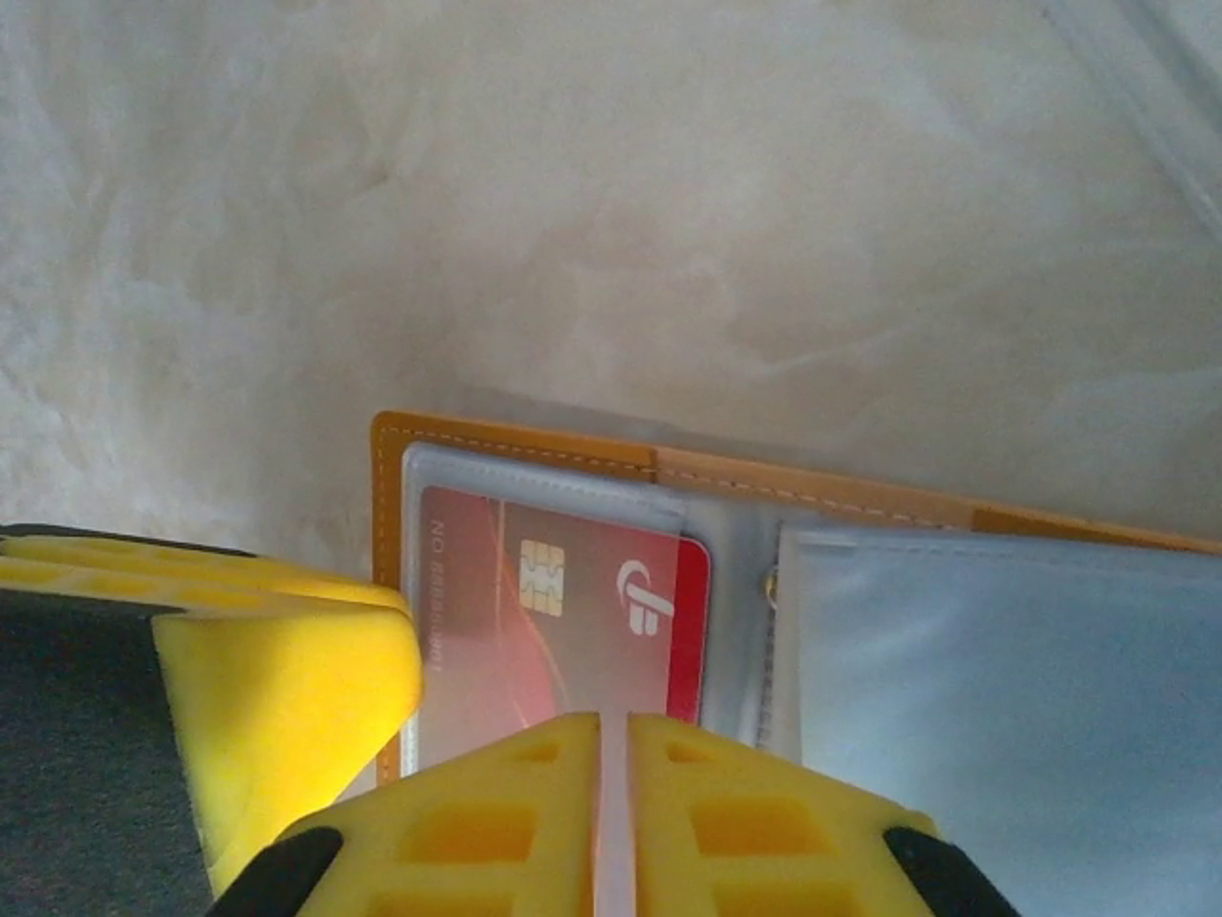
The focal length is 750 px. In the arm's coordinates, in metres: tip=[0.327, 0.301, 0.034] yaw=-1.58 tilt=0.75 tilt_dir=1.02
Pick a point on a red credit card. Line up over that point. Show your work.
Red credit card: at (548, 612)
Where the gripper would land: (681, 711)
Gap right in the image ~ -0.024 m
Gap up in the image ~ 0.010 m
Image right, in the arm's axes = (cos(yaw), sin(yaw)) = (cos(-1.58), sin(-1.58)) = (-0.009, -1.000)
Image up, in the arm's axes = (-sin(yaw), cos(yaw)) = (1.000, -0.009)
Move = gap right * image right + gap up * image up = -0.024 * (-0.009, -1.000) + 0.010 * (1.000, -0.009) = (0.010, 0.024) m
Target = tip + move = (0.327, 0.301) + (0.010, 0.024) = (0.337, 0.325) m
Length of the move = sqrt(0.010**2 + 0.024**2) = 0.026 m
Lined up to begin with (within 0.02 m)? 0.026 >= 0.02, so no
